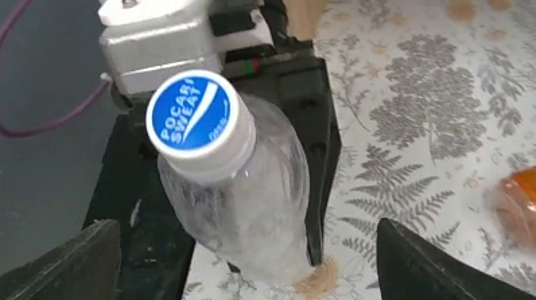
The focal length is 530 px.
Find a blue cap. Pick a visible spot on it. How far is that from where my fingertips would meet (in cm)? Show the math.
Where the fingertips would meet: pixel (247, 232), depth: about 14.9 cm
Blue cap: pixel (190, 108), depth: about 15.5 cm
Forward = object depth - fingertip depth = 15.5 - 14.9 = 0.6 cm
Right of the fingertips: about -1.7 cm
Down from the fingertips: about -3.6 cm
Distance = sqrt(forward^2 + right^2 + down^2) = sqrt(0.6^2 + (-1.7)^2 + (-3.6)^2) = 4.0 cm
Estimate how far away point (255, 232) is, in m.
0.202
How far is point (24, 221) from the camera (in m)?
0.559
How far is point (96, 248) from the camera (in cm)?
12.6
